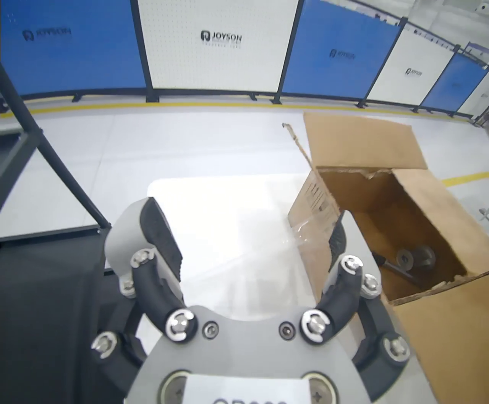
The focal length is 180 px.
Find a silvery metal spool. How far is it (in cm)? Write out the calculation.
Position in the image: (421, 257)
Opposite edges: (415, 248), (416, 267)
Size in the image = sqrt((416 - 415)**2 + (267 - 248)**2) = 19 px
True size ~ 4.1 cm
Depth = focal length * true size / size in the image = 180 * 4.1 / 19 = 38.8 cm
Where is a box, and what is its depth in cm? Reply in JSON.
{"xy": [369, 167], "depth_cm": 35.8}
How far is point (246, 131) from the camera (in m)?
1.816
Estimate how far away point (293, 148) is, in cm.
173.7
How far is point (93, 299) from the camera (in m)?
0.454
